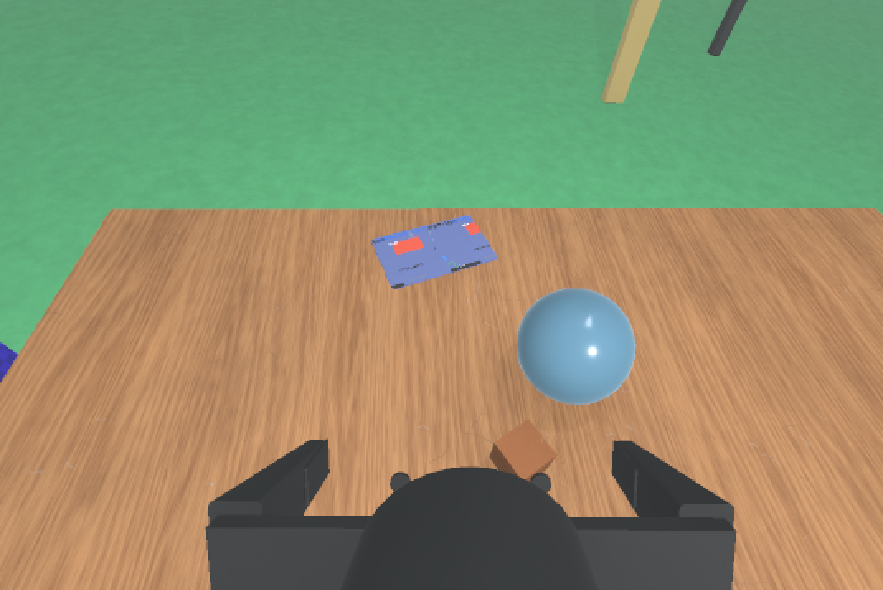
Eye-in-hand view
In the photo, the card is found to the left of the gripper.
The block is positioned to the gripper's right.
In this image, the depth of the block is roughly 21.7 cm.
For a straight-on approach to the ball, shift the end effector 5.3 cm right and 2.7 cm up.
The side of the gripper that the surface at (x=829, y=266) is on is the right.
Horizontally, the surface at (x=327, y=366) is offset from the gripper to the left.
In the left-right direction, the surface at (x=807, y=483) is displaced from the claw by 19.1 cm right.
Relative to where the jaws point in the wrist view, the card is 7.3 cm up.
